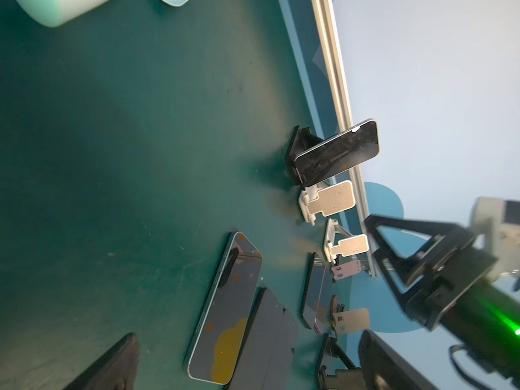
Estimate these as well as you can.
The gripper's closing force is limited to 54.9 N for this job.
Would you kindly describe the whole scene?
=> A dark green surface fills much of the view, with flat phone-like objects lying on it and a dark phone propped up on a stand near the edge. Several small stands, some pale and some dark, are lined up nearby. A black mechanical device with a green light is on the right, against a pale blue background, and dark blurry tips show along the bottom edge.
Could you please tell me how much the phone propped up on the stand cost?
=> I'm sorry, but the photo can't tell me its price.
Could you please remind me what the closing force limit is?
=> It is 54.9 N.
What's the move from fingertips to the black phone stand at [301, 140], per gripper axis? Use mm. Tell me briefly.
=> Estimate: 110 millimeters to the right, 10 millimeters up and 393 millimeters forward.
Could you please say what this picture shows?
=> It shows a dark green tabletop with several phones or phone-like objects and small stands on it, with parts of a robot or gripper in view.
